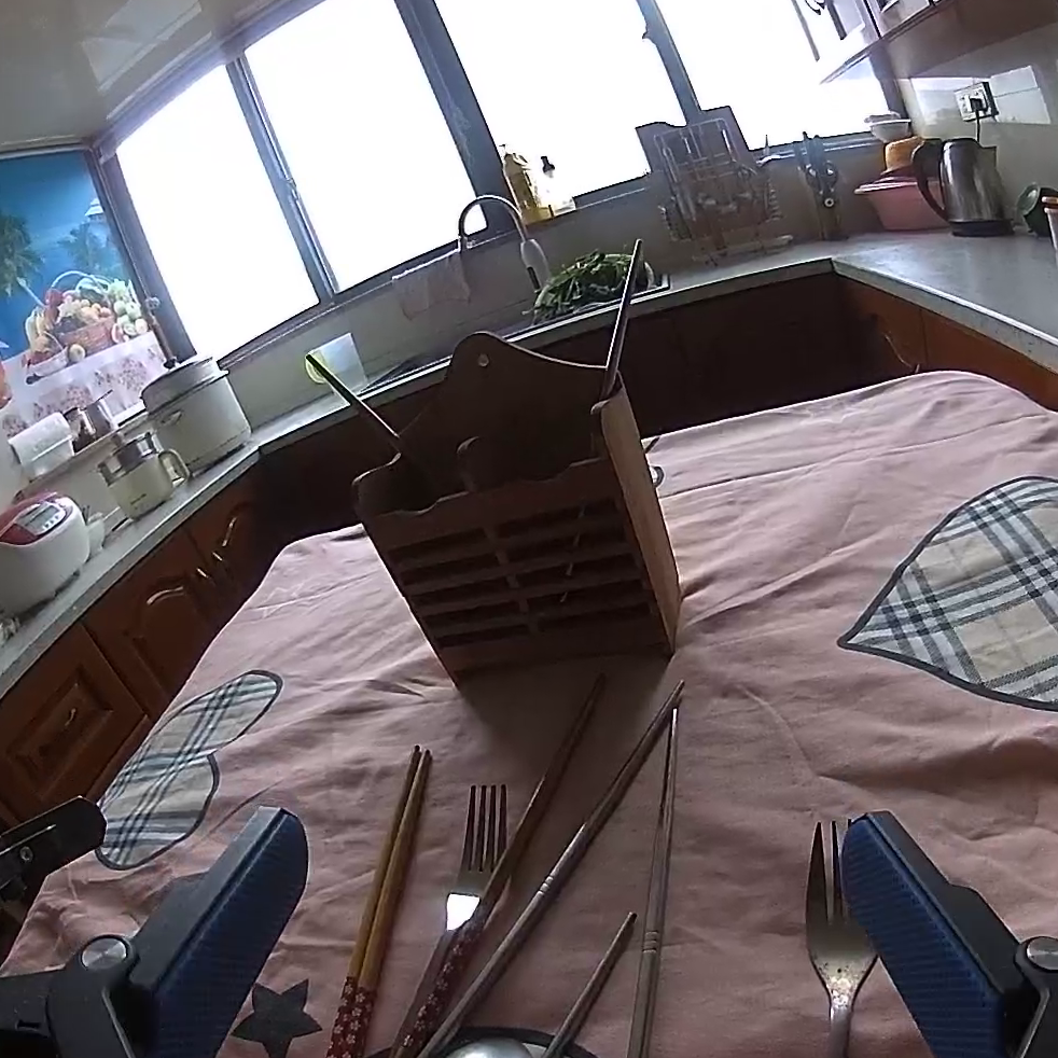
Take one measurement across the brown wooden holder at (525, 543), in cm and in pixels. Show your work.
Actual size ≈ 19.2 cm
Edges: (486, 332), (535, 666)
Size in the image = √((535 − 486)² + (666 − 332)²) = 338 px
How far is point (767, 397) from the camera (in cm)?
130.5
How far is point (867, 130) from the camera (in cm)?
140.7
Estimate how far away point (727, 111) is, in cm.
130.7
